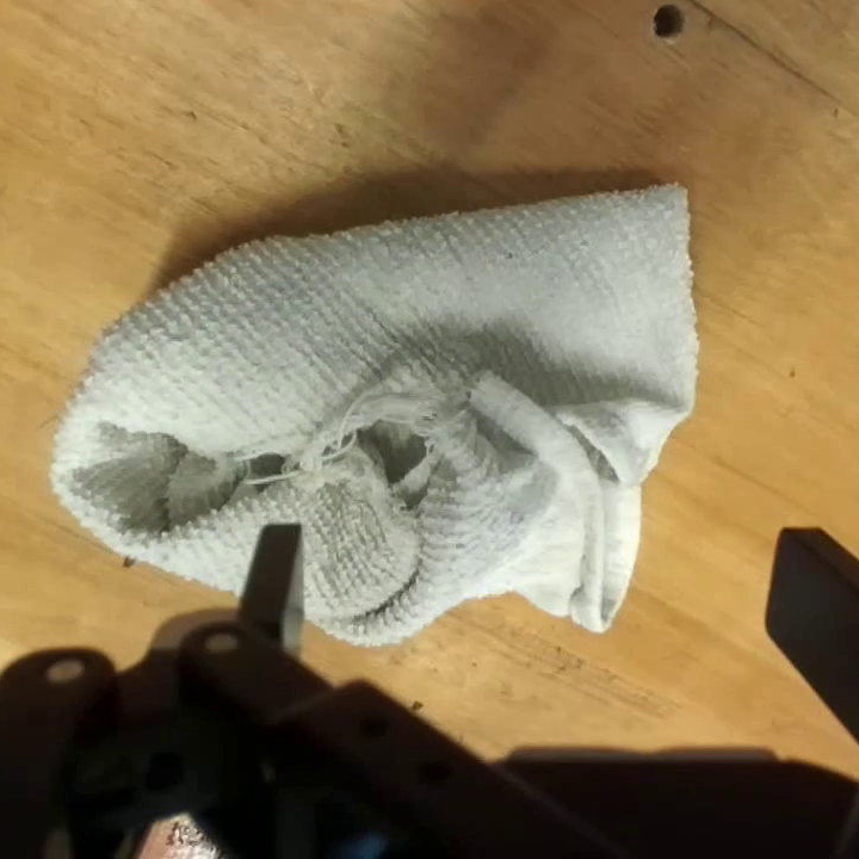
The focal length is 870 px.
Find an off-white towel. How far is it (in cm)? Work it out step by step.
Position in the image: (405, 383)
Edge pixels: (55, 447), (691, 404)
Apparent size = √((691 − 55)² + (447 − 404)²) = 637 px
Real size ≈ 21.2 cm
Distance from the camera = focal length × real size ÷ apparent size = 870 × 21.2 ÷ 637 = 29.0 cm
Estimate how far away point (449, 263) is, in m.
0.27
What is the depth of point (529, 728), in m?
0.43
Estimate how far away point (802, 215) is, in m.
0.30
